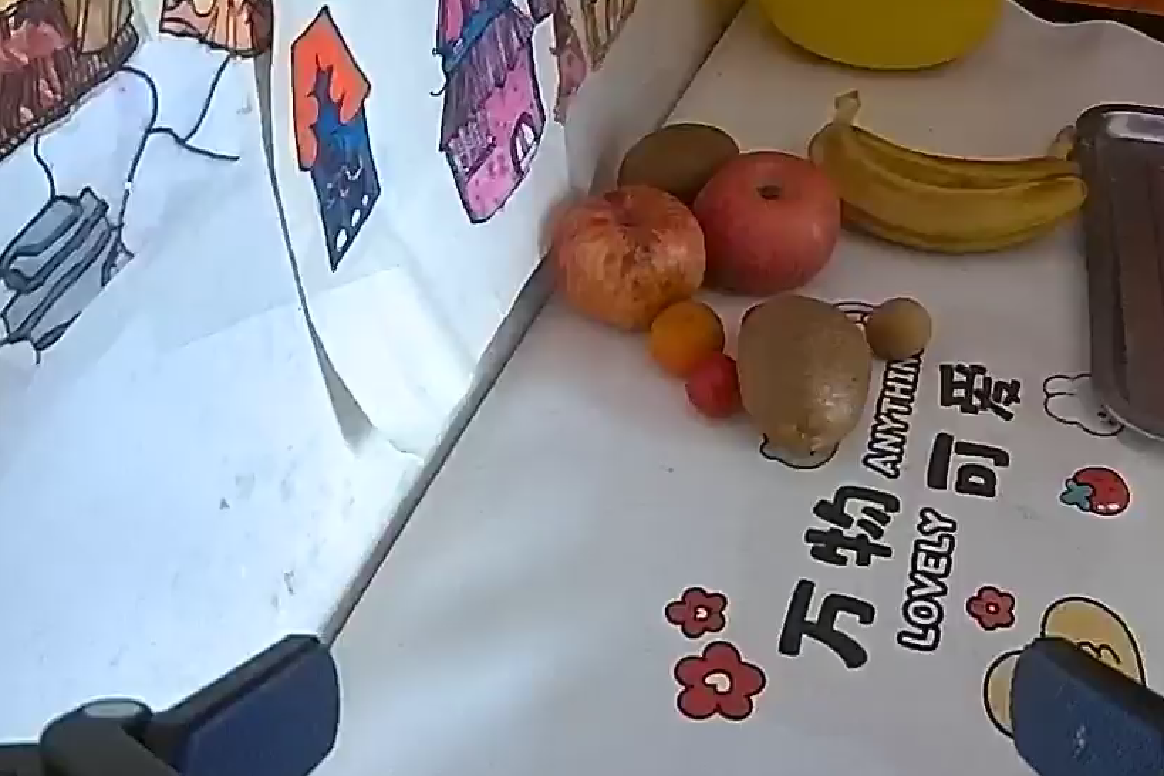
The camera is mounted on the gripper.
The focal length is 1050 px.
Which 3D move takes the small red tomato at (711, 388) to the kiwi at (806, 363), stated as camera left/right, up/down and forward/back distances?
37 millimetres to the right, 10 millimetres up, 28 millimetres back.

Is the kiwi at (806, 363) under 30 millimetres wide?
No.

